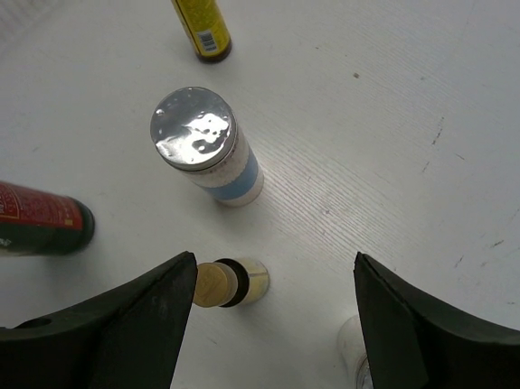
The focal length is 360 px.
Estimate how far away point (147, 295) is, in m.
0.099
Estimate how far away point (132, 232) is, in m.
0.386
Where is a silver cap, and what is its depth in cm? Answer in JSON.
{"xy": [193, 126], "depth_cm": 23.8}
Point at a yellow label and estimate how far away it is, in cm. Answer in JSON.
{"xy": [200, 15], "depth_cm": 33.7}
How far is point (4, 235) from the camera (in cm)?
27.7
